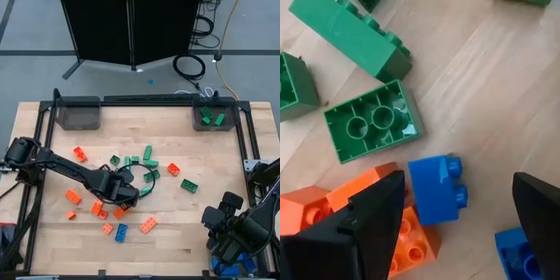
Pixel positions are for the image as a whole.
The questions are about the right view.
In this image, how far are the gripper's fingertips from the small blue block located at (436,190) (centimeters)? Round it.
2

